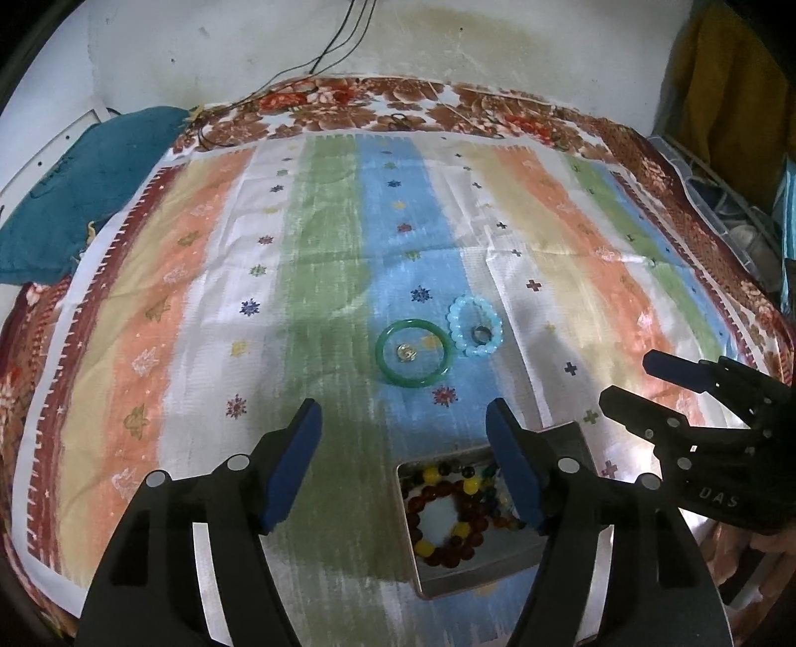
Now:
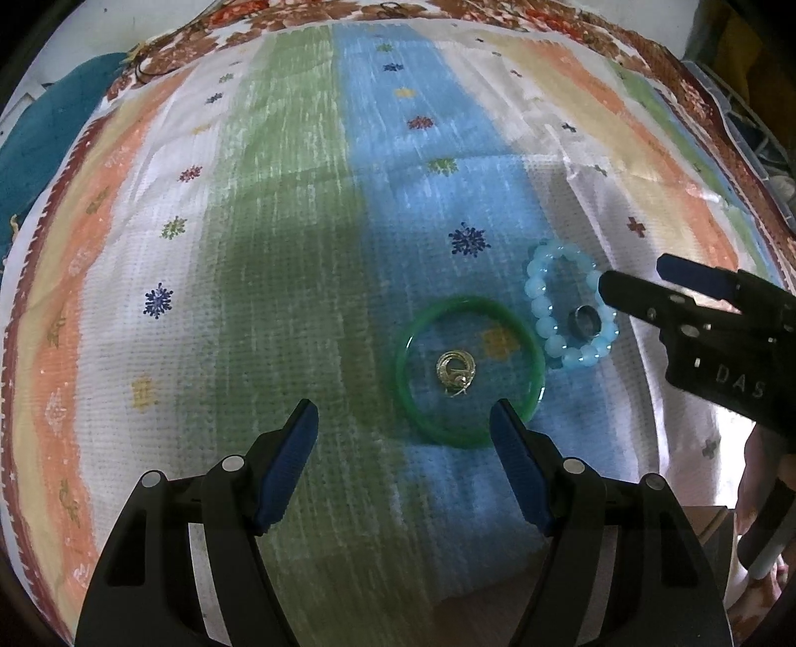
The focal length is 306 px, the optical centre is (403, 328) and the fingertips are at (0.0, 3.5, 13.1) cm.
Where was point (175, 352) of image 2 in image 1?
[262, 332]
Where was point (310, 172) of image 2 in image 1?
[341, 253]
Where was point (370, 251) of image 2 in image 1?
[371, 296]
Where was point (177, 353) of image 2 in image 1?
[263, 332]
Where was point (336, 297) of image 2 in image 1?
[352, 316]
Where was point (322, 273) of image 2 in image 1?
[346, 305]
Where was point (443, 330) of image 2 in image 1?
[403, 335]
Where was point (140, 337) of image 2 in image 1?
[237, 322]
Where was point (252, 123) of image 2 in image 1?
[305, 215]
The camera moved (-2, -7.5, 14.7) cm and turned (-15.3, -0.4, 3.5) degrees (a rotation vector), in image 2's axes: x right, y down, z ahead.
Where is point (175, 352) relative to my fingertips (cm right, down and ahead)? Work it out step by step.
Same point in image 1: (262, 332)
Lens distortion: significant, but it mostly cancels in the depth
Without the rotation = (262, 332) rotated by (15.3, 0.4, -3.5) degrees = (259, 258)
Shift in y = 258 − 352 = -94 px
Pixels from centre = 258 − 328 = -70 px
Depth = (focal length × move down − pixels from centre × move ahead) ÷ shift = (306 × (-7.5) − (-70) × 14.7) ÷ (-94) = (-2295 − (-1029)) ÷ (-94) = -1266 ÷ (-94) = 13.5 cm
Right of the camera ≈ -12.6 cm
Down from the camera ≈ 1.3 cm
From the fingertips = (right, down, depth) − fingertips = (-12.6, 1.3, 13.5) − (0.0, 3.5, 13.1) = (-12.6, -2.2, 0.4) cm
Between the fingers? no
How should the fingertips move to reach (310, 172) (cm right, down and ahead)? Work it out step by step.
Same point in image 1: (341, 253)
Lens distortion: too large to triangulate
Depth ≈ 17.5 cm
Right of the camera ≈ -6.1 cm
Down from the camera ≈ -10.2 cm
From the fingertips = (right, down, depth) − fingertips = (-6.1, -10.2, 17.5) − (0.0, 3.5, 13.1) = (-6.1, -13.7, 4.4) cm
Between the fingers? no
